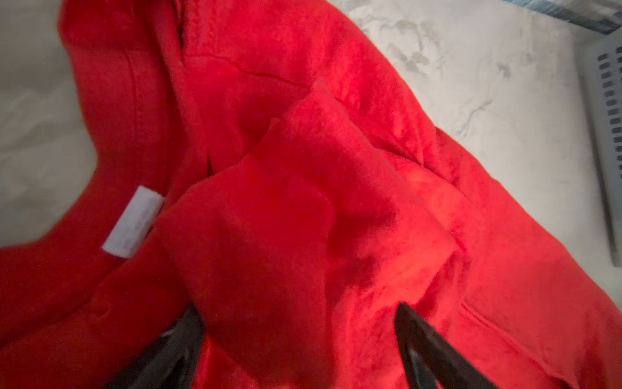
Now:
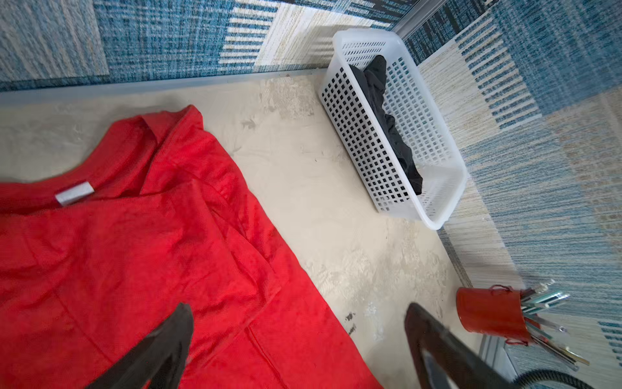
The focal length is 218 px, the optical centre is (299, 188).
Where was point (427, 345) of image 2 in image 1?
on the gripper
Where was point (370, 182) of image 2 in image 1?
out of view
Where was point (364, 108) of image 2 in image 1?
out of view
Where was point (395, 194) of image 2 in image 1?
out of view
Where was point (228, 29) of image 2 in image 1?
out of view
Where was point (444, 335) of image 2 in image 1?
on the gripper
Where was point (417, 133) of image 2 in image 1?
out of view
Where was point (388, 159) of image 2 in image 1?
out of view
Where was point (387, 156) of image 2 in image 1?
out of view
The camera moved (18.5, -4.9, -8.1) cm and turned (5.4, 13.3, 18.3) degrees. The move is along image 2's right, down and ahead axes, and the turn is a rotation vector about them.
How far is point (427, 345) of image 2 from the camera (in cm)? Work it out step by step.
Match in image 1: it moves with the camera, so can't triangulate
Depth by eye: about 7.9 cm
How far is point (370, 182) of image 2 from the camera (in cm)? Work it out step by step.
Match in image 1: out of view, so can't triangulate
Depth by eye: about 41.8 cm
